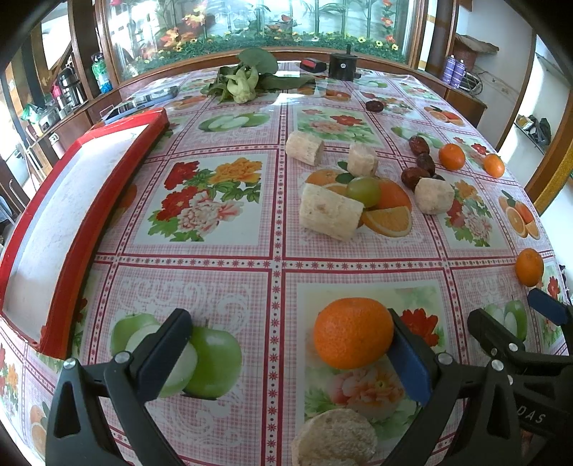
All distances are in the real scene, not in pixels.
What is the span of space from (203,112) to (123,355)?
0.996ft

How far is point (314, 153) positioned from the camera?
0.161 m

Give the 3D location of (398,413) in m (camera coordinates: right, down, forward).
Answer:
(0.061, 0.088, 0.080)

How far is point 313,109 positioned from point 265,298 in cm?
24.6

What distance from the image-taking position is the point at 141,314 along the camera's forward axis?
0.360ft

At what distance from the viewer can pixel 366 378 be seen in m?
0.093

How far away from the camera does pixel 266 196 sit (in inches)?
6.28

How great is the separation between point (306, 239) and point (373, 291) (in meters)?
0.053

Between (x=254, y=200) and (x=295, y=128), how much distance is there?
11.6cm

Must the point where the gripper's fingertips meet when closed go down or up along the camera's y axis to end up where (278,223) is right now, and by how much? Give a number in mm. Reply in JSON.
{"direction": "up", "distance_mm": 51}

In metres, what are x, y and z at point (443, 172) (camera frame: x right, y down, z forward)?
(0.175, -0.081, 0.185)

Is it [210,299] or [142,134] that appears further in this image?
[142,134]

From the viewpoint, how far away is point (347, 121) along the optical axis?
231mm

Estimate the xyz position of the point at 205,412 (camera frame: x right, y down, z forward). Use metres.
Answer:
(-0.039, 0.083, 0.083)

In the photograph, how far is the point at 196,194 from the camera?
162 millimetres

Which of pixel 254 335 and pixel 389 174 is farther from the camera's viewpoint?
pixel 389 174

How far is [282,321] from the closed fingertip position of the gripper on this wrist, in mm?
20

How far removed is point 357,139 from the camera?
0.206 metres

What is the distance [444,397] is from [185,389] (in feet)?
0.375

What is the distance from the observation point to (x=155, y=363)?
68mm

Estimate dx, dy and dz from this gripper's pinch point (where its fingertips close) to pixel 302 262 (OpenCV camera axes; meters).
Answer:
(0.012, -0.026, -0.001)

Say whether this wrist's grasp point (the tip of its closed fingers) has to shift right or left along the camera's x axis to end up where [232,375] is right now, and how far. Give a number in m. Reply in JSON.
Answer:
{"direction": "left", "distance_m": 0.025}

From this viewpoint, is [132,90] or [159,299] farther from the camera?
[132,90]

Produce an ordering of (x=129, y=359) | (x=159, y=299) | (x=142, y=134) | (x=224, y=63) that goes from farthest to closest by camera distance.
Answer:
(x=224, y=63) > (x=142, y=134) > (x=159, y=299) > (x=129, y=359)

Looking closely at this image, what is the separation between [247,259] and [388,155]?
6.92 inches

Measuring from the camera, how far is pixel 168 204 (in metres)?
0.156

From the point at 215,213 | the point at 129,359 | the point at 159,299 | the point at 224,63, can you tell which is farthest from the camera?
the point at 224,63
